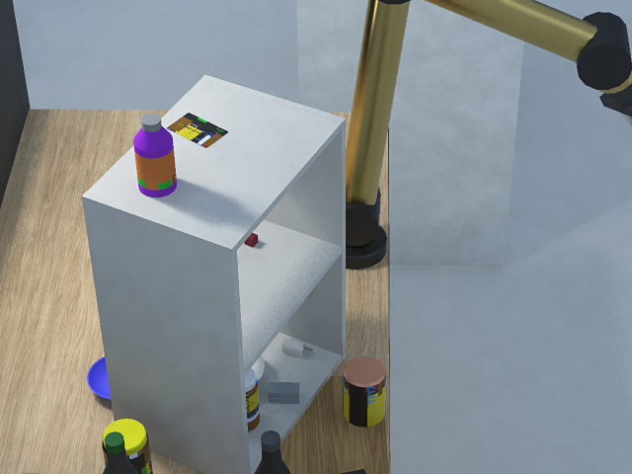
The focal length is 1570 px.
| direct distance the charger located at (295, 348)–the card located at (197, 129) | 2 feet. |
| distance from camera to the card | 8 feet. |
